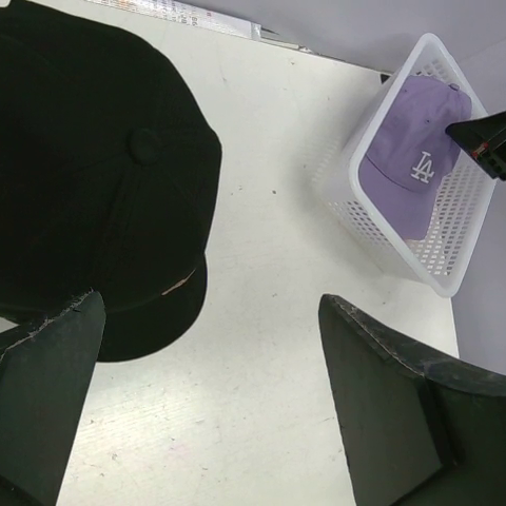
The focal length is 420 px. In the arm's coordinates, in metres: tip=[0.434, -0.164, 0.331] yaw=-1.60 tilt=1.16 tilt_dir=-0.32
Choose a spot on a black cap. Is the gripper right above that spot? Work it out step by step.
Black cap: pixel (34, 158)
Where the gripper would land: (122, 313)
Offset right in the picture ~ -0.056 m
Offset up in the picture ~ 0.063 m
Picture right, in the arm's axes = (cos(yaw), sin(yaw)) = (cos(-1.60), sin(-1.60)) = (-0.029, -1.000)
Picture up, in the arm's axes = (-sin(yaw), cos(yaw)) = (1.000, -0.029)
Move = offset right * picture right + offset up * picture up = -0.056 * (-0.029, -1.000) + 0.063 * (1.000, -0.029) = (0.065, 0.054) m
Target = tip + move = (0.434, -0.164) + (0.065, 0.054) = (0.499, -0.110) m
Length of the move = sqrt(0.065**2 + 0.054**2) = 0.085 m
Lined up (within 0.02 m)? 0.085 >= 0.02, so no
